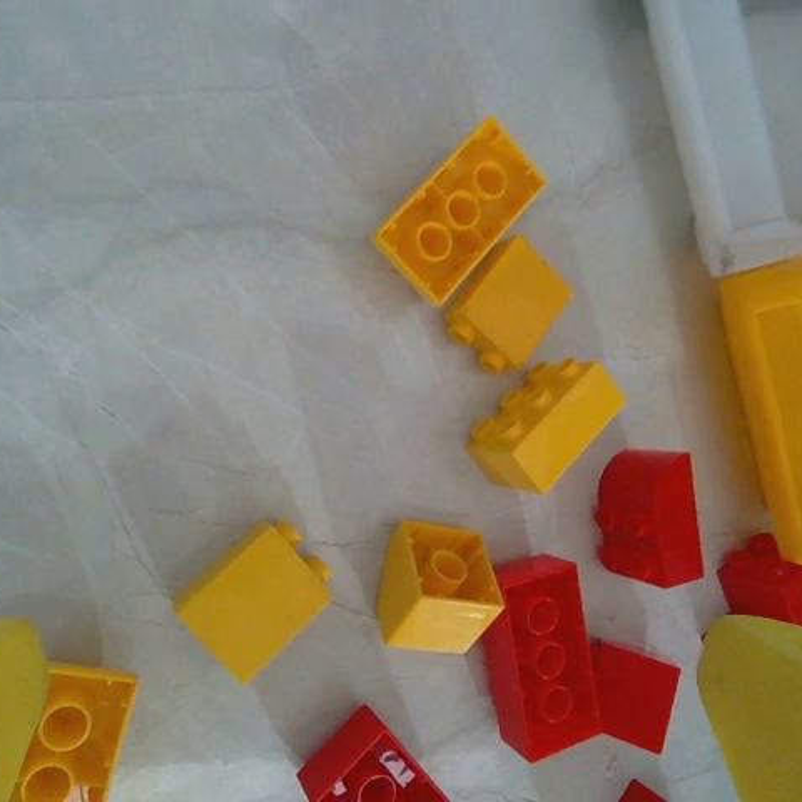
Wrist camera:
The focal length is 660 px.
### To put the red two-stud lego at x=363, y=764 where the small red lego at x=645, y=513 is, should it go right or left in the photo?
Right

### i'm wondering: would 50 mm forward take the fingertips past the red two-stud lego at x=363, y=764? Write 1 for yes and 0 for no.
0

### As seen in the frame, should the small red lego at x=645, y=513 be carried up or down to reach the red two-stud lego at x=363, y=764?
Down

